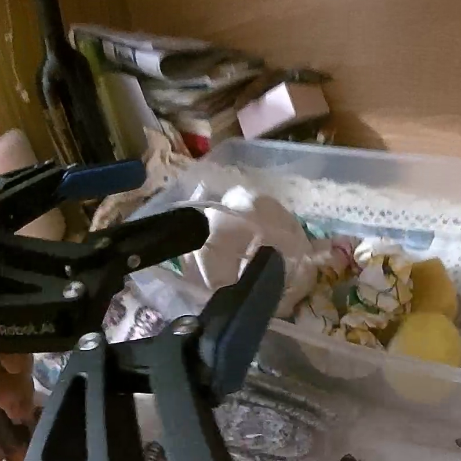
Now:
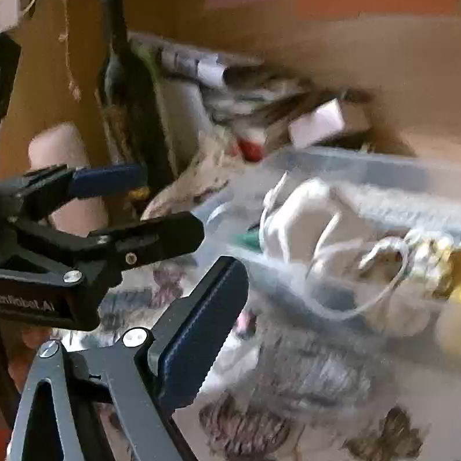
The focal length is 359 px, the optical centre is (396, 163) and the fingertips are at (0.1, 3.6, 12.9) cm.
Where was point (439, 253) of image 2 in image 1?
[396, 271]
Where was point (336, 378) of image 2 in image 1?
[276, 423]
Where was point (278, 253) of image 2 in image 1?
[199, 278]
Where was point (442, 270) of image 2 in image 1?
[399, 293]
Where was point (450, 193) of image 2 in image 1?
[419, 188]
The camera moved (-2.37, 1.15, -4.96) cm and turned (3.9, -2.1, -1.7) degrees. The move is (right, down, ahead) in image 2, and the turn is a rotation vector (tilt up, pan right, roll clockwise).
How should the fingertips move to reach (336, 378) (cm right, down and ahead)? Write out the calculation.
Match in image 1: (276, 423)
Lens distortion: too large to triangulate
Depth ≈ 18.3 cm
Right of the camera ≈ -3.6 cm
Down from the camera ≈ 12.8 cm
From the fingertips = (right, down, depth) - fingertips = (-3.6, 12.8, 18.3) - (0.1, 3.6, 12.9) = (-3.7, 9.2, 5.4) cm
If I closed now, would that point be between the fingertips? no
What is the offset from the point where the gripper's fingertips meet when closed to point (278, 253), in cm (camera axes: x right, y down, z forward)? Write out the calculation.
Match in image 1: (199, 278)
Lens distortion: too large to triangulate
Depth ≈ 20.1 cm
Right of the camera ≈ -7.0 cm
Down from the camera ≈ 5.3 cm
From the fingertips = (right, down, depth) - fingertips = (-7.0, 5.3, 20.1) - (0.1, 3.6, 12.9) = (-7.1, 1.7, 7.2) cm
If I closed now, would that point be between the fingertips? no
